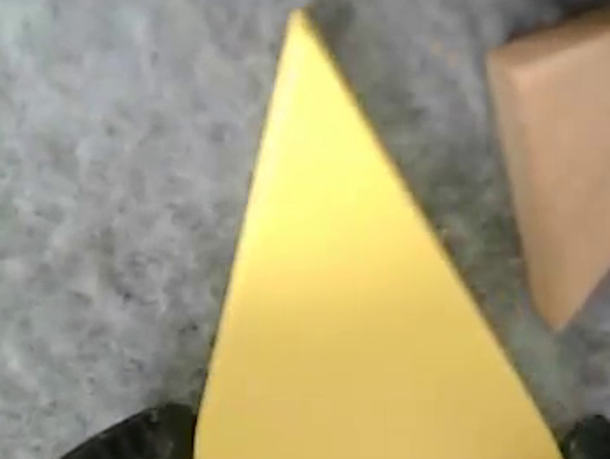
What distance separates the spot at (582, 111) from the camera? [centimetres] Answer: The depth is 9.3 centimetres.
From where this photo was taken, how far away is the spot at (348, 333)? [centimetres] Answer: Somewhere near 10.6 centimetres.
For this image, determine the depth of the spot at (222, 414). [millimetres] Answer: It's 111 millimetres away.
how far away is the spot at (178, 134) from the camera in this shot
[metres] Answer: 0.099 metres.
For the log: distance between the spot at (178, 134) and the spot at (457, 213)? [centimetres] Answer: That's roughly 3.7 centimetres.
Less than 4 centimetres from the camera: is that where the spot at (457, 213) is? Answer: nope
